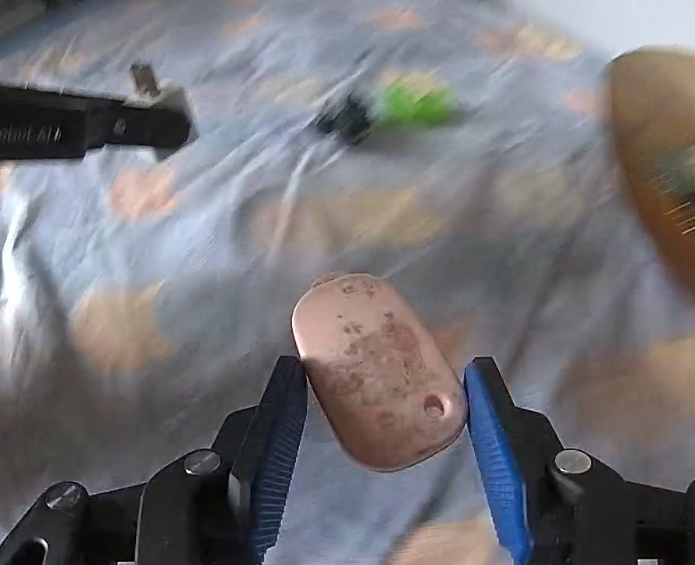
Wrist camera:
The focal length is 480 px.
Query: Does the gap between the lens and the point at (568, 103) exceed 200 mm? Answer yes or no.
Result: yes
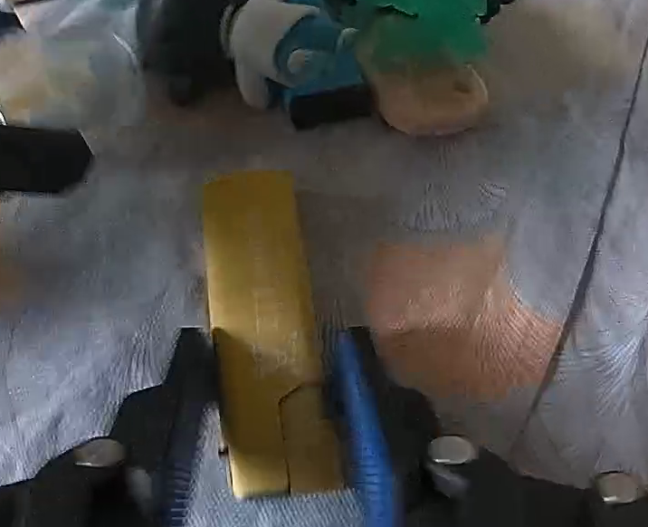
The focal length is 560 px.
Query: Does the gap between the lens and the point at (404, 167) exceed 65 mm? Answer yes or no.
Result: yes
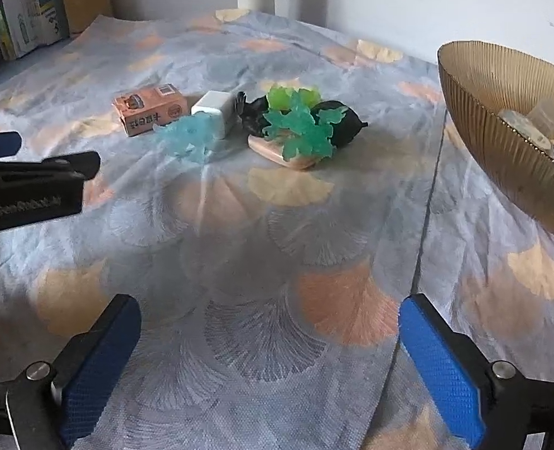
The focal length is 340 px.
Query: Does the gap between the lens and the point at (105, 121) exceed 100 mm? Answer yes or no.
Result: yes
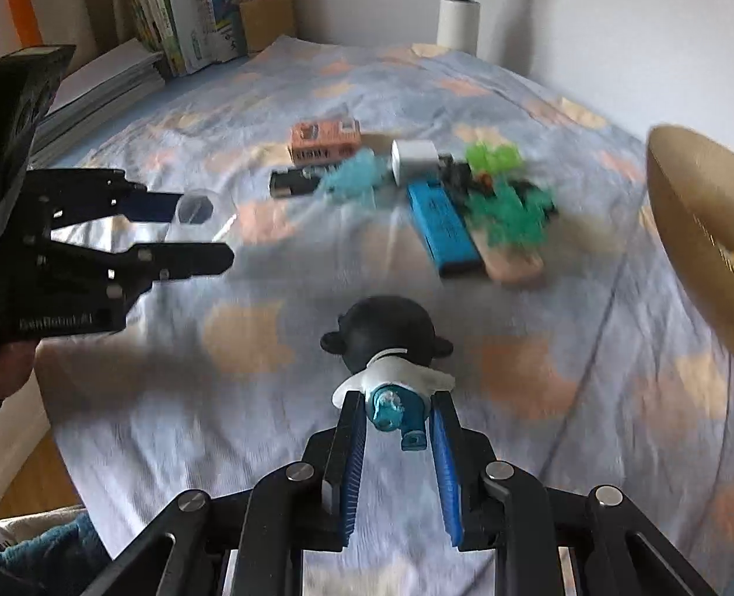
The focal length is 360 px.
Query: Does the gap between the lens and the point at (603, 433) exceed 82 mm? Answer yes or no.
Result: yes
